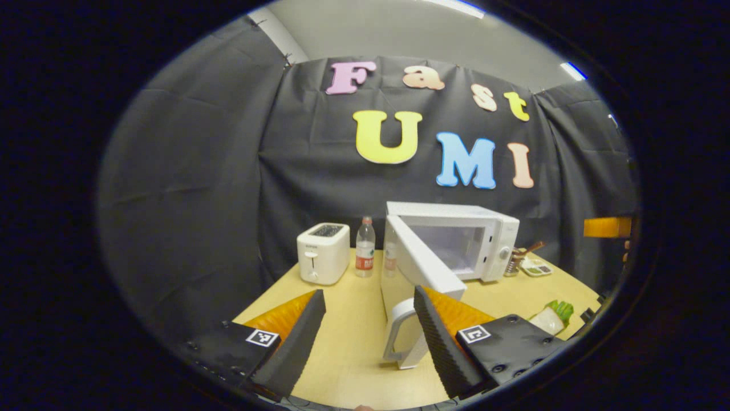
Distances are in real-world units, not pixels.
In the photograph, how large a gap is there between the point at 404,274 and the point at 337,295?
1.044 feet

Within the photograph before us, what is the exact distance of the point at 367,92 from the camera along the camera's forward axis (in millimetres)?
823

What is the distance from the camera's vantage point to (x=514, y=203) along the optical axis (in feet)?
2.649

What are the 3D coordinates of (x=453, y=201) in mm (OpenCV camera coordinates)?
(444, -43, 842)

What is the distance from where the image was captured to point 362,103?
2.694 feet

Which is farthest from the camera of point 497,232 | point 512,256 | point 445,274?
point 512,256

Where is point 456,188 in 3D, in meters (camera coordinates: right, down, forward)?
(0.458, -0.117, 0.832)

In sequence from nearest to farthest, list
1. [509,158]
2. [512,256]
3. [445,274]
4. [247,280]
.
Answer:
[445,274] < [512,256] < [247,280] < [509,158]

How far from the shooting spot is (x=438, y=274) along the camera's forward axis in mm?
177

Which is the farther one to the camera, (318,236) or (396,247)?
(318,236)

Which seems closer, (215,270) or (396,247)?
(396,247)

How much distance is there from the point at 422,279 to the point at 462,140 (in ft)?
3.052

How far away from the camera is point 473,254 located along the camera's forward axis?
1.749 feet

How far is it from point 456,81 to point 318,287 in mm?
1455

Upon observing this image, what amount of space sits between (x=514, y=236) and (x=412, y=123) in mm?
737

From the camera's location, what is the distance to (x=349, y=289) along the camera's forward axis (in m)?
0.521

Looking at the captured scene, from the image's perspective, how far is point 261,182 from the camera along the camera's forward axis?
816 mm

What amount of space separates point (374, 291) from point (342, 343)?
0.246 metres

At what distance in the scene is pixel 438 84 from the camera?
802 mm

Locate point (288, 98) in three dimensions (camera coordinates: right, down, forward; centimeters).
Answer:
(-43.0, -70.3, 78.3)

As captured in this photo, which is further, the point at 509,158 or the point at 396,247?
the point at 509,158

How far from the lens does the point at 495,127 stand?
0.793 meters

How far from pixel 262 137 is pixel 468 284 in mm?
1194
